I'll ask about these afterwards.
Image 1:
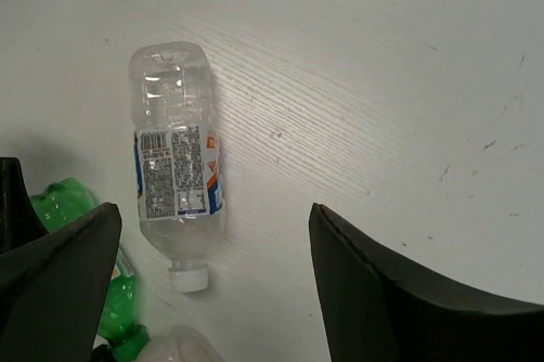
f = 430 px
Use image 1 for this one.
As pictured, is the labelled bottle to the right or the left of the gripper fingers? left
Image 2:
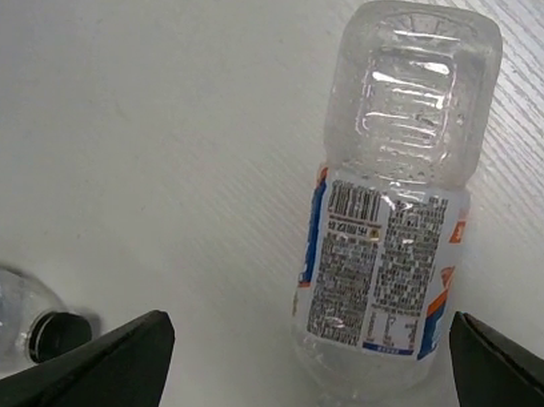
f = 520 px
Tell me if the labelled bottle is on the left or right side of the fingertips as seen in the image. right
